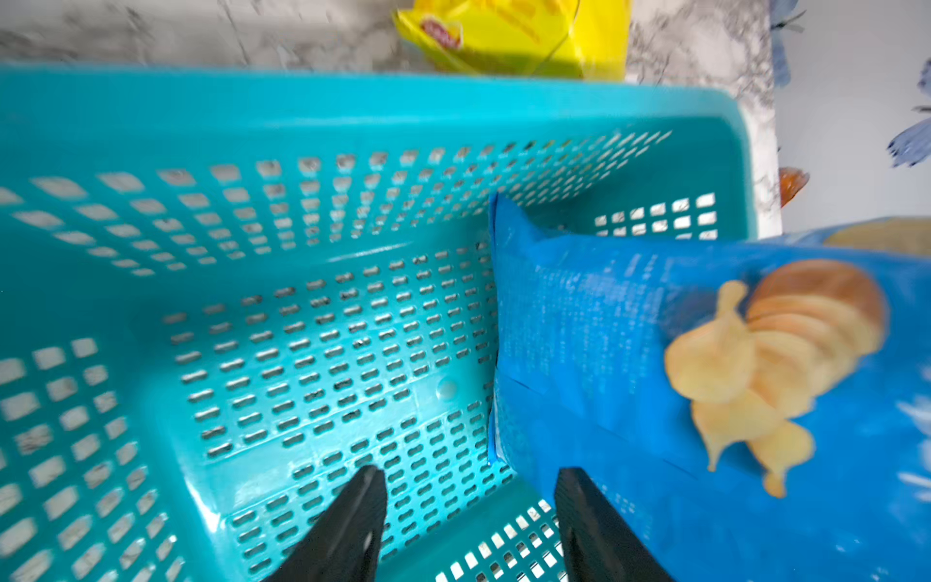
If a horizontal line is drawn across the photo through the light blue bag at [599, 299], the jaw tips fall below it.
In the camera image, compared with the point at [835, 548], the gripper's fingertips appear higher.
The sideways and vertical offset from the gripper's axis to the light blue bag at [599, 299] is 51 mm right and 29 mm up.
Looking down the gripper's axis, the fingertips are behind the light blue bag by 51 mm.
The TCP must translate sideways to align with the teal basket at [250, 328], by 109 mm left.
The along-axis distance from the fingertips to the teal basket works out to 76 mm.
